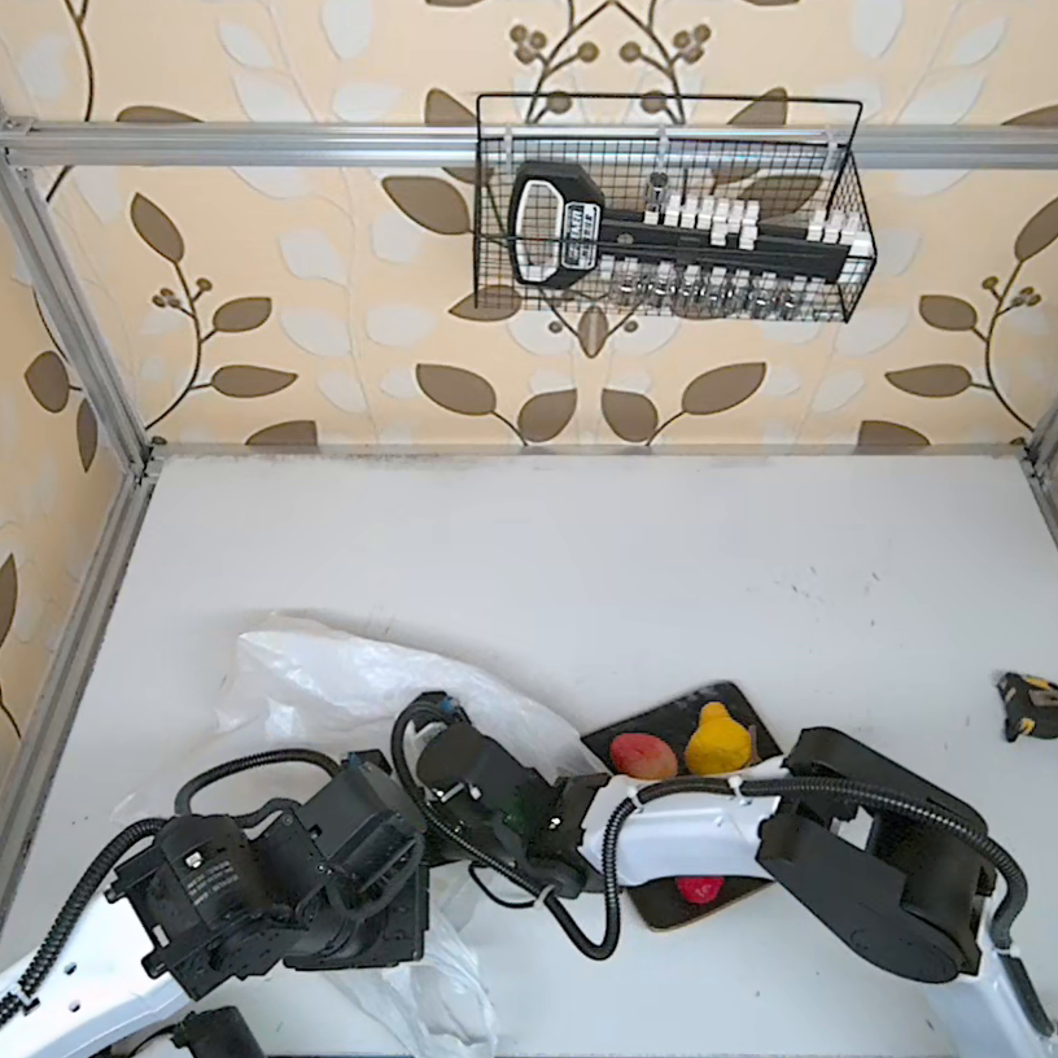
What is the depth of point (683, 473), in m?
1.23
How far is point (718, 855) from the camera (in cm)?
57.5
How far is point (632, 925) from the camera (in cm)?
84.2
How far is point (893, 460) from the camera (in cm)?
123.4
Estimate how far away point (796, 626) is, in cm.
108.6
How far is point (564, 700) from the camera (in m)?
1.02
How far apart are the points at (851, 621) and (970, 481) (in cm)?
28.8
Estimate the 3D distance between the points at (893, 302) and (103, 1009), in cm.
102.8
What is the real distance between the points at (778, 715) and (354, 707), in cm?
42.9
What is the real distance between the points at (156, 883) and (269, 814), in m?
0.08
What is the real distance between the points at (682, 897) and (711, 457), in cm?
58.0
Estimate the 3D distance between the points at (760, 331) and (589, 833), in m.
0.69
